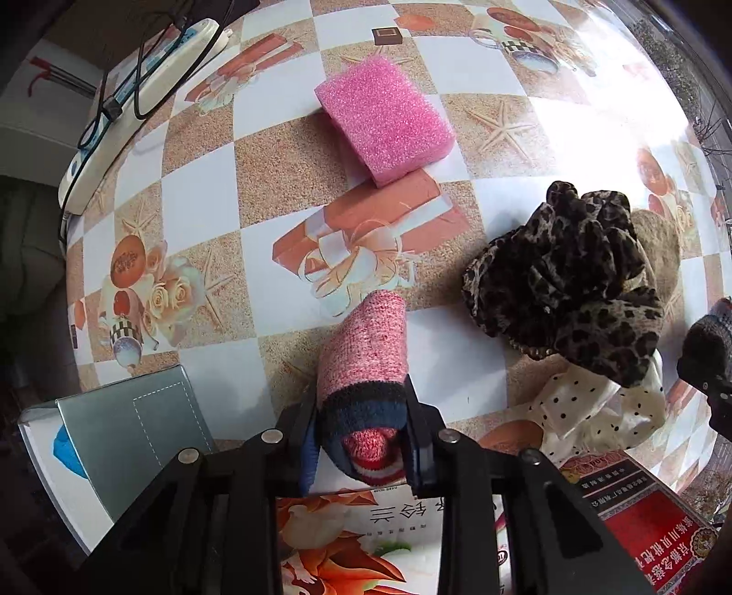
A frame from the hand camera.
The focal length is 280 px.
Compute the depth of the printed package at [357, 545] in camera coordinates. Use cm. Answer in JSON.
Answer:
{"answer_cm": 9.8}
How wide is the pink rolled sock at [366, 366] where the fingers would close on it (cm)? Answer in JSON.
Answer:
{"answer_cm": 2.8}
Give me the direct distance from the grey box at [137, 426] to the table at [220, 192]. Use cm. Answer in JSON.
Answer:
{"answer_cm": 14.3}
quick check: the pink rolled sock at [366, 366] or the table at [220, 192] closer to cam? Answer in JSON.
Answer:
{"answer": "pink rolled sock"}
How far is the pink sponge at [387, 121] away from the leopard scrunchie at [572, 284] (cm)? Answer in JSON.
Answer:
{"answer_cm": 11.0}
